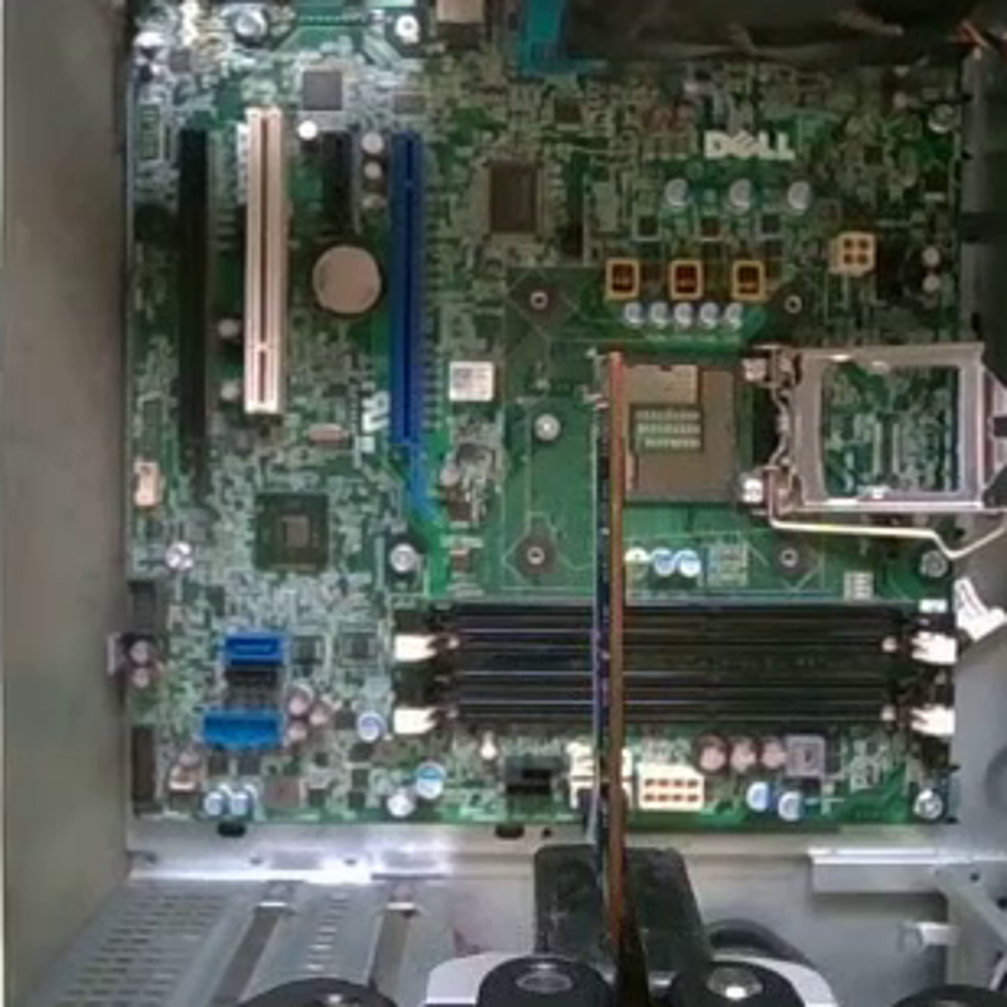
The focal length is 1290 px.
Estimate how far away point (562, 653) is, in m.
0.376
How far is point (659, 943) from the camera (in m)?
0.132
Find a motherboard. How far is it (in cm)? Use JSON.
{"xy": [405, 216], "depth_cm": 37.0}
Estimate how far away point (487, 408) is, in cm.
37.9
